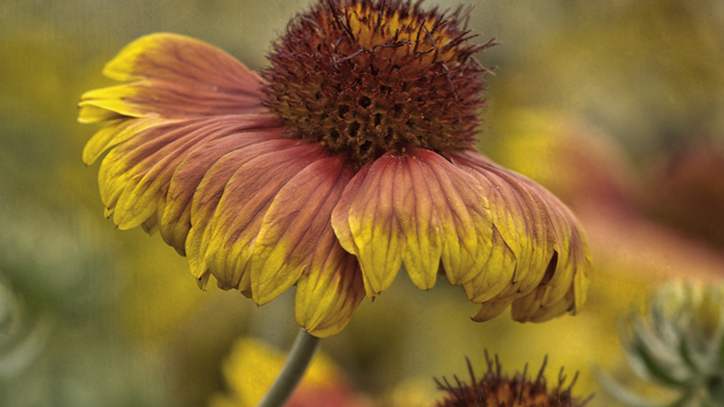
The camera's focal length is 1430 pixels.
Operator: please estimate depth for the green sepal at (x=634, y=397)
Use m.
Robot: Around 0.206 m
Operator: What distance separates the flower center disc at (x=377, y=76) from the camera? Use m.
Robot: Around 0.165 m
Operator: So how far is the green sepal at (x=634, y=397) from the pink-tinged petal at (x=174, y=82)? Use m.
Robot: Around 0.080 m
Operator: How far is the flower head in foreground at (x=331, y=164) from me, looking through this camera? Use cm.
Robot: Around 16.1 cm
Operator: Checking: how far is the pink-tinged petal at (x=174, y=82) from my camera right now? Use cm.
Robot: Around 17.5 cm
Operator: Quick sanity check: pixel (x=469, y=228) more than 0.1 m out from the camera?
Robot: Yes
